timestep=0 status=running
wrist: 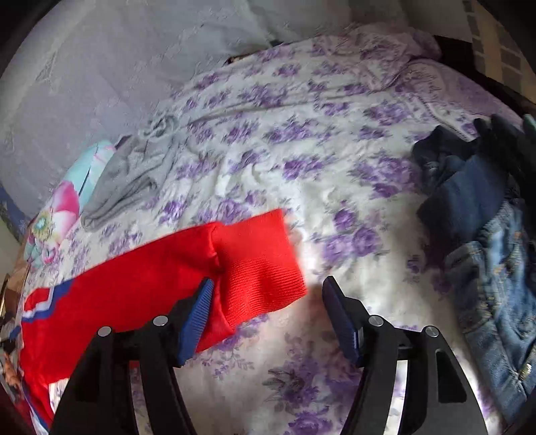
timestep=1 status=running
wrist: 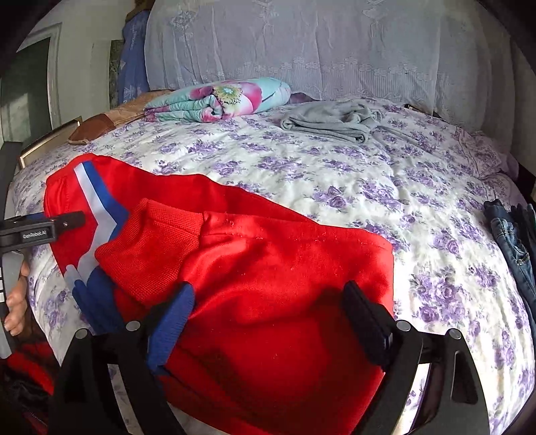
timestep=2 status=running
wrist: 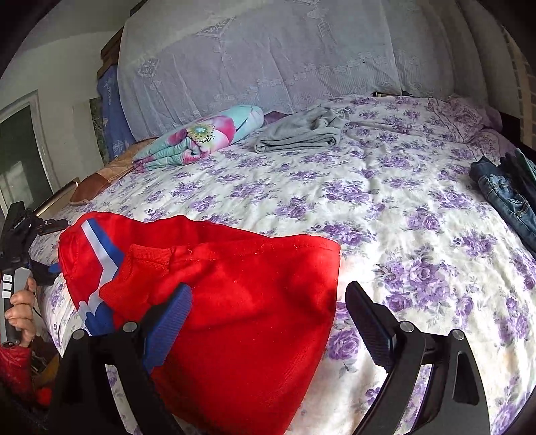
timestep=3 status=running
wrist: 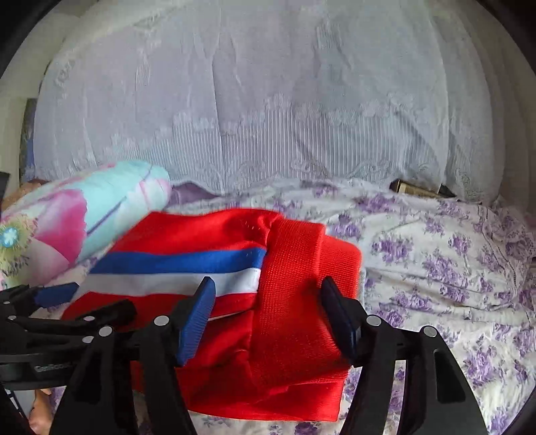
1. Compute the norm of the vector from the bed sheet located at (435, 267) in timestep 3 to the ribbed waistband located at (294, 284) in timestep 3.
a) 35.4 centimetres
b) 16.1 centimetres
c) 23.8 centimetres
c)
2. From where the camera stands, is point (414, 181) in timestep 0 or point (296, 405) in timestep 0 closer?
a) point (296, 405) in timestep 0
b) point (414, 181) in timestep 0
a)
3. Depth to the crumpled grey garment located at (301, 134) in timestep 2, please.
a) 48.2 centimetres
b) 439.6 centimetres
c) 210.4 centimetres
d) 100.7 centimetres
a)
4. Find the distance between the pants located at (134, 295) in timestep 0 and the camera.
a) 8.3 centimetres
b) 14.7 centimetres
b)
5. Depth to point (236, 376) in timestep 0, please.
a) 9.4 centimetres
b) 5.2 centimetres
a)
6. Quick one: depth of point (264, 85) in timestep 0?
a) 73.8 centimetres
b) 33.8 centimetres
b)
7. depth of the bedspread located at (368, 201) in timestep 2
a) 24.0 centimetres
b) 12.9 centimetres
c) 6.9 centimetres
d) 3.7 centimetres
a)
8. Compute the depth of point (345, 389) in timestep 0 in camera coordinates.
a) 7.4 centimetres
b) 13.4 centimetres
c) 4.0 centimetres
a)
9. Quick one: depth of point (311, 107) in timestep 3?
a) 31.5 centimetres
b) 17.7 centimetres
a)
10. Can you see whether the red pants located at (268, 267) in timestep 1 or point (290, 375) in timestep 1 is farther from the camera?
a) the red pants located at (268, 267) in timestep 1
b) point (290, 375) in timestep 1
a)
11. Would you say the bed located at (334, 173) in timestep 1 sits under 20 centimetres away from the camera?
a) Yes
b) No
b)
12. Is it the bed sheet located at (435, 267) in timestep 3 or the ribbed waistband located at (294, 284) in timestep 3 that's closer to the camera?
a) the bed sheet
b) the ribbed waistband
b)
